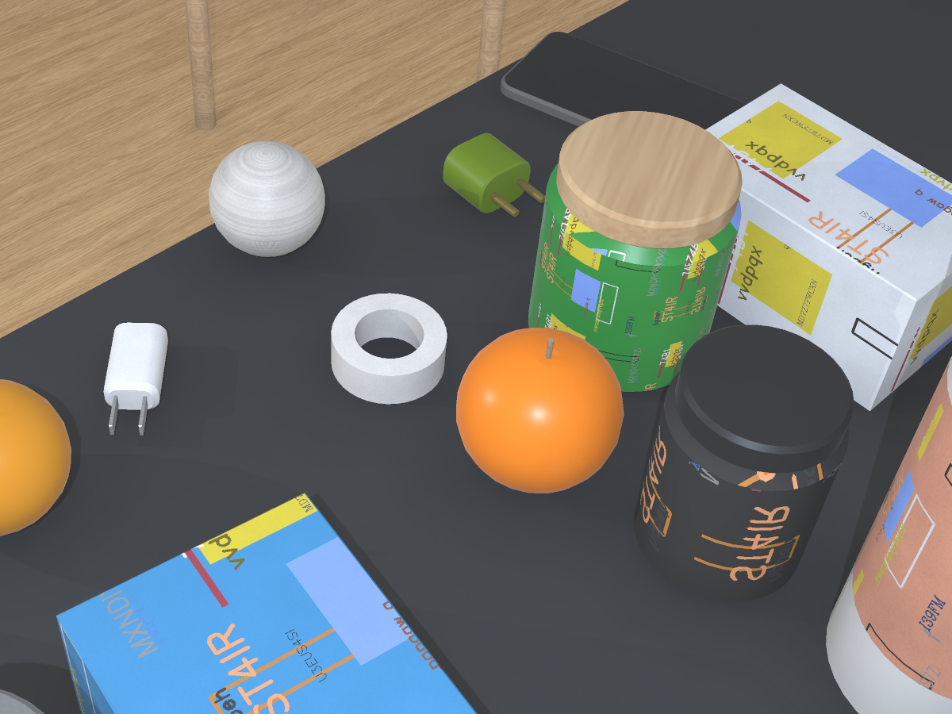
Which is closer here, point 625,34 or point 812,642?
point 812,642

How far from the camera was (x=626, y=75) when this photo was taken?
822 mm

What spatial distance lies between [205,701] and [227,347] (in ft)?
0.766

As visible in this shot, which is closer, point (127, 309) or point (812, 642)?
point (812, 642)

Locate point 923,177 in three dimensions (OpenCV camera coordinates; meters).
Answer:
(0.214, -0.086, 0.669)

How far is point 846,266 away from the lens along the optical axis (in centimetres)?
62.9

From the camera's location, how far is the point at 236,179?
0.665 meters

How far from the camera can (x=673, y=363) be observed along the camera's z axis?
0.645 meters

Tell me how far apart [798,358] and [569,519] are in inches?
4.97

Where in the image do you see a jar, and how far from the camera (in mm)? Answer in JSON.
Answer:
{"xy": [742, 462], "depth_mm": 516}

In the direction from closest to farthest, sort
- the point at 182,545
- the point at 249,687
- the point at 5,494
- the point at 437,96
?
the point at 249,687 → the point at 5,494 → the point at 182,545 → the point at 437,96

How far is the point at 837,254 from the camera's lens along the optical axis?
0.629 meters

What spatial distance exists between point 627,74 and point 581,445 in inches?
12.82

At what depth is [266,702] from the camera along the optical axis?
1.512 ft

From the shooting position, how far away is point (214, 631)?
478 millimetres

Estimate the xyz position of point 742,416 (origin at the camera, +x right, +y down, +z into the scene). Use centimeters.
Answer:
(9.9, 2.2, 51.8)

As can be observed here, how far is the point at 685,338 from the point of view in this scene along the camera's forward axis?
0.636m

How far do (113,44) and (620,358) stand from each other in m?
1.579
